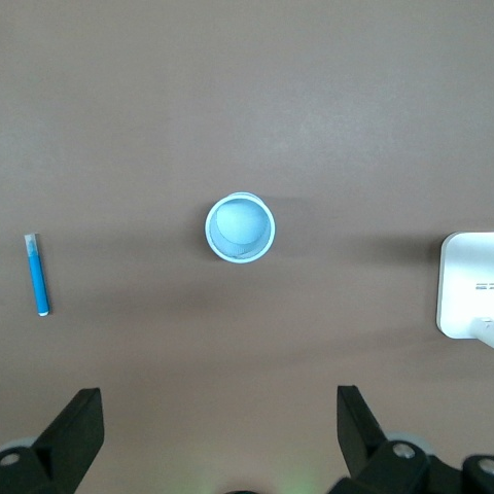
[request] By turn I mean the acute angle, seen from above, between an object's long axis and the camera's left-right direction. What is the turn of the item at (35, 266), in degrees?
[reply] 84°
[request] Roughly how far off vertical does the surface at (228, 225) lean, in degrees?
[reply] 88°
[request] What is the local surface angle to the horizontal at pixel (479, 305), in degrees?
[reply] 2°
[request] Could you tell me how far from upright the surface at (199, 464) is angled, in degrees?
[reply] 90°
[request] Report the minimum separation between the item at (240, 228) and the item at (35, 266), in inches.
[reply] 10.7 in
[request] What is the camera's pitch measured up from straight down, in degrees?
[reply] 11°
